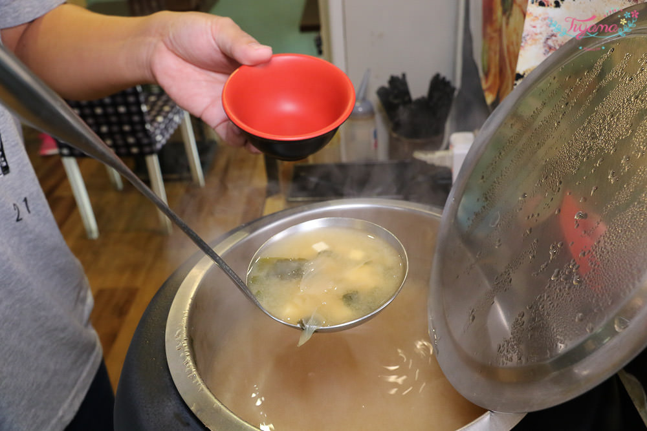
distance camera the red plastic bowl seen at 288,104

55.0 centimetres

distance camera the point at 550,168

39.4 centimetres

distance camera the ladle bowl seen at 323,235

53.9 centimetres

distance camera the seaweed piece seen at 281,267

51.5 centimetres

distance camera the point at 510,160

42.3 centimetres

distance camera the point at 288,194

76.7 centimetres

